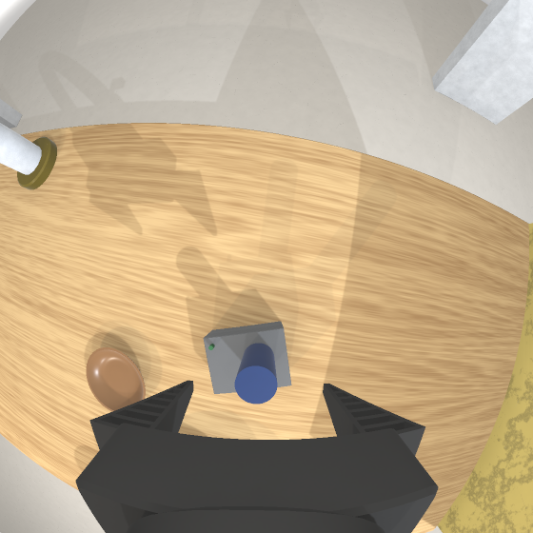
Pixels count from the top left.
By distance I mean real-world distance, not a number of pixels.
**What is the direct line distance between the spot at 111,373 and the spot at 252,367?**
22cm

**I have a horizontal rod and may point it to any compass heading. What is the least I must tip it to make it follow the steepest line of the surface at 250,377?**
0°

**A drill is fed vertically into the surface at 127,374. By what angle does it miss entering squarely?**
0°

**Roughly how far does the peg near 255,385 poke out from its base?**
7cm

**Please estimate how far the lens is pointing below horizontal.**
86°

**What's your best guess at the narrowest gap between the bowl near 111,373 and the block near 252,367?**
9cm

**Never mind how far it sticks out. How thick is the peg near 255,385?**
3cm

